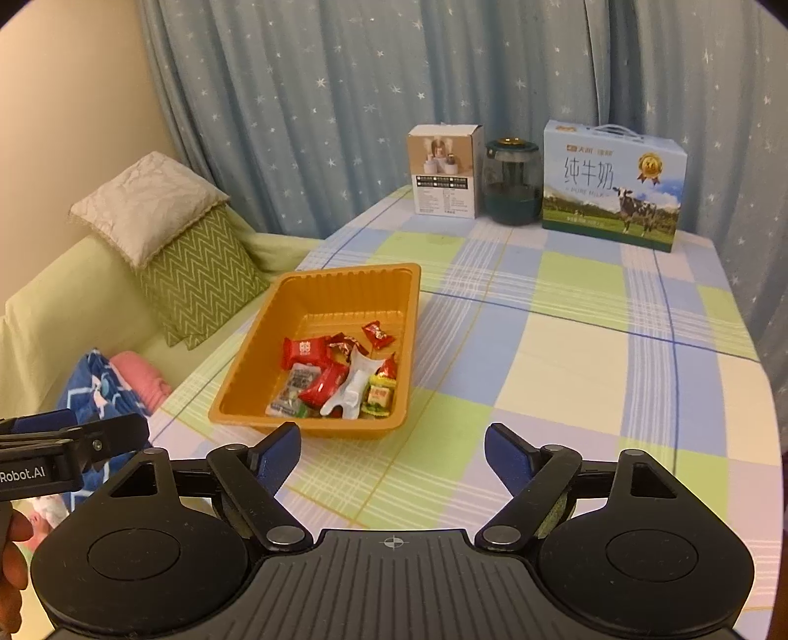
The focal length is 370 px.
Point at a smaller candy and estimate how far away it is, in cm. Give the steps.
Pixel: (326, 383)
Edge pixels: (306, 404), (345, 365)
Apparent span = √((345 - 306)² + (404 - 365)²) = 55 px
Real span ≈ 6.6 cm
Distance from the camera = focal length × real span / apparent span = 370 × 6.6 / 55 = 44.4 cm
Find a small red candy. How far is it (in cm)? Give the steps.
Pixel: (308, 352)
Edge pixels: (282, 353), (328, 352)
Apparent span = √((328 - 282)² + (353 - 352)²) = 46 px
Real span ≈ 6.1 cm
Distance from the camera = focal length × real span / apparent span = 370 × 6.1 / 46 = 49.1 cm
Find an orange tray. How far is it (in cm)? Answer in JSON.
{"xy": [329, 301], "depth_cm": 54.5}
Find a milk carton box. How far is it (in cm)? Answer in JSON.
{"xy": [614, 183], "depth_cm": 53.6}
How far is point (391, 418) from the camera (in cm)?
32.4
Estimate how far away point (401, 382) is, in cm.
35.6
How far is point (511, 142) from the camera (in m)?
0.604
